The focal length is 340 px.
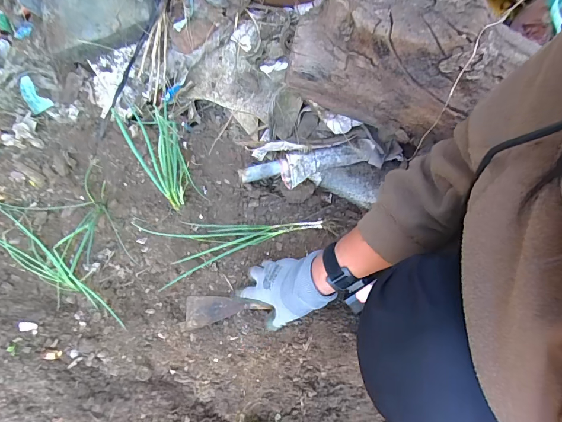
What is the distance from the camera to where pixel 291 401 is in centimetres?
60.0

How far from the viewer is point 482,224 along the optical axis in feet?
0.76

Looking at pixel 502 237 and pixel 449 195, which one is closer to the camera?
pixel 502 237

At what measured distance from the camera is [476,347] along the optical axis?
208 mm

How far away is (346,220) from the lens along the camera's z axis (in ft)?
2.21

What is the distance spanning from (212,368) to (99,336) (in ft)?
0.69

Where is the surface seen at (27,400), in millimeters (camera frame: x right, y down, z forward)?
(-432, 324, 584)

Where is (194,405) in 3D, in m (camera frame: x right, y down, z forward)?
(-0.149, 0.337, 0.592)

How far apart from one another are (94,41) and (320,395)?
30.42 inches

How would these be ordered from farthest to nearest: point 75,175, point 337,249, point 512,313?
point 75,175
point 337,249
point 512,313

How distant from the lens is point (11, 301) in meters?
0.64

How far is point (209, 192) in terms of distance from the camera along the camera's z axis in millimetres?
712

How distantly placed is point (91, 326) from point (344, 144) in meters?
0.57

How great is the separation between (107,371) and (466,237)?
2.061 ft

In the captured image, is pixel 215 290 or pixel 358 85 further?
pixel 215 290

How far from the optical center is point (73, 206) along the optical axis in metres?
0.68

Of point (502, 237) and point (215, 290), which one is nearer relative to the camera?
point (502, 237)

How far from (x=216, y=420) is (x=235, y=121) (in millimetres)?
554

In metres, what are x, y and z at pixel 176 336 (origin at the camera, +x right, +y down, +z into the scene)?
(-0.183, 0.220, 0.600)

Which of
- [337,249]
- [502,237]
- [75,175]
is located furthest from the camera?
[75,175]

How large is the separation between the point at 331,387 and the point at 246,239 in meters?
0.30

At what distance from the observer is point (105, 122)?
73.1cm

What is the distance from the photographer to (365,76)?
41.6 cm
